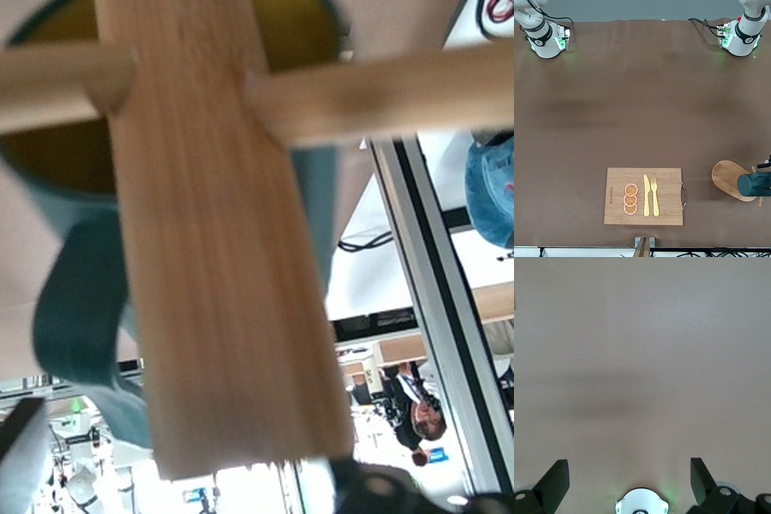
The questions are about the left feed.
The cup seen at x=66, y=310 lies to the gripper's left.
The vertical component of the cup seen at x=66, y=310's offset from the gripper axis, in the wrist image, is 4.9 cm up.
